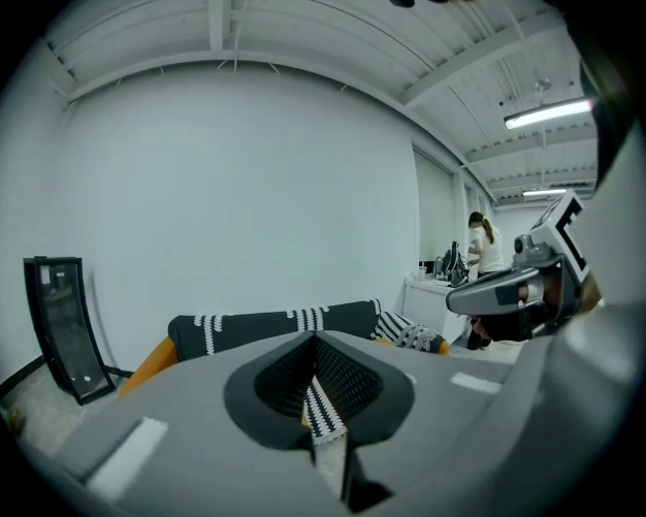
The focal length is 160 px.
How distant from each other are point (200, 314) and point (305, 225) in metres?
0.917

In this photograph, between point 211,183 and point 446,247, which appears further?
point 446,247

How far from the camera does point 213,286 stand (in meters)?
0.833

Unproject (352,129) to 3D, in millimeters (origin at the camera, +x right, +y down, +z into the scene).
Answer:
(280, -1192, 1192)

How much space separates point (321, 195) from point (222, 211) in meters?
0.682

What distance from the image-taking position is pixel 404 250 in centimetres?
148.9

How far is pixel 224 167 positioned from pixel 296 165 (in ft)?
1.613

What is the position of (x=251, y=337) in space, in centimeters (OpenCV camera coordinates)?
(-44.2, 49.5, 85.0)

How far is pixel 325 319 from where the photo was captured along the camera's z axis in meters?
1.067

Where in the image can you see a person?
(484, 244)

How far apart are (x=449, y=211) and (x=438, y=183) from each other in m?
0.557

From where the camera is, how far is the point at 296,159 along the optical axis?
3.303ft

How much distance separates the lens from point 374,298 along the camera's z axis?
1336mm

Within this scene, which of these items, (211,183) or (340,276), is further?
(340,276)

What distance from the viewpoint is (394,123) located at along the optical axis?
4.696 feet

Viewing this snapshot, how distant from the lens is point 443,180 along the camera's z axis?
2.183 metres

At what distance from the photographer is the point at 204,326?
75.7 centimetres

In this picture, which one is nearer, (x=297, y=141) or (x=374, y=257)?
(x=297, y=141)
